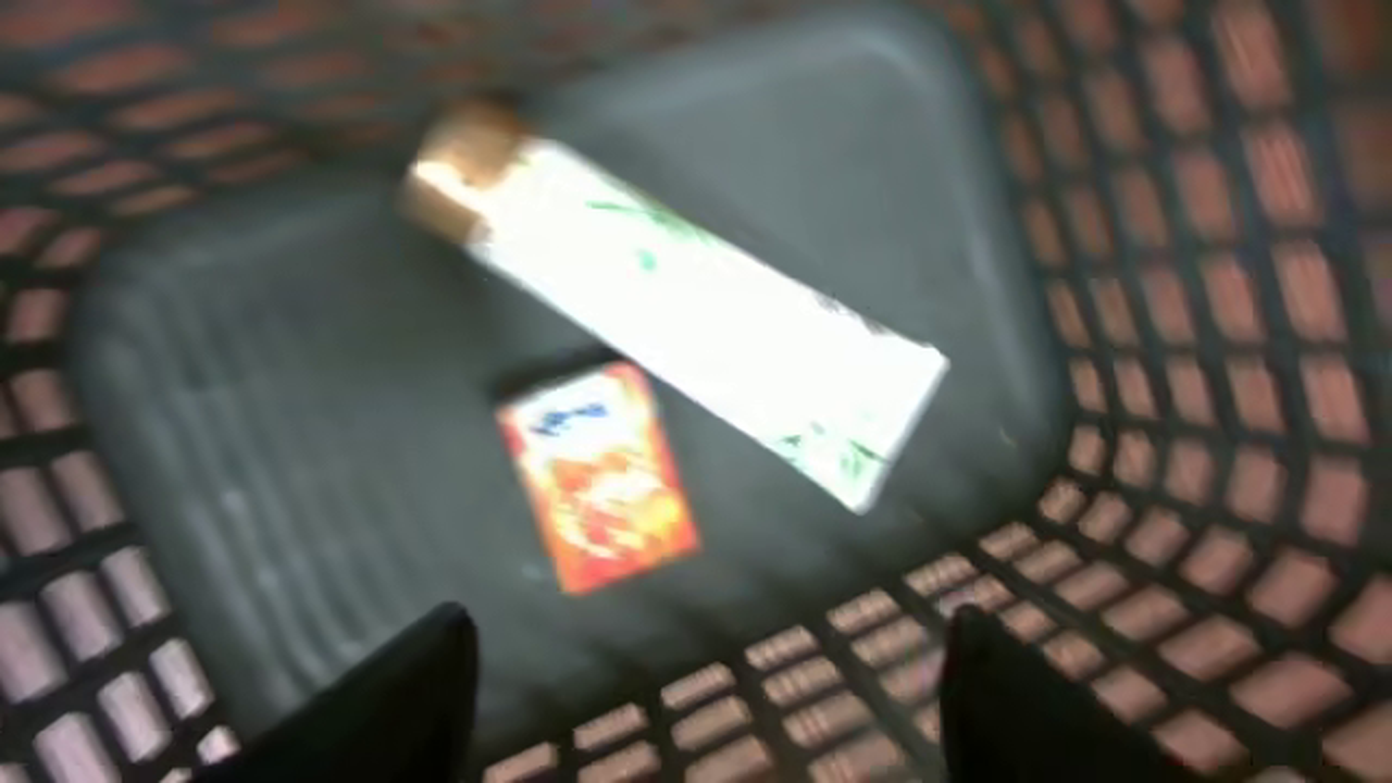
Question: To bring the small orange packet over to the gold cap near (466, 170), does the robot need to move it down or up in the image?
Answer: Up.

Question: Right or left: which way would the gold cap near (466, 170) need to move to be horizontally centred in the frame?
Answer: Right.

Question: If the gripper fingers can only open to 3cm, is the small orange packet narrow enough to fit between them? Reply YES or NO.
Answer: NO.

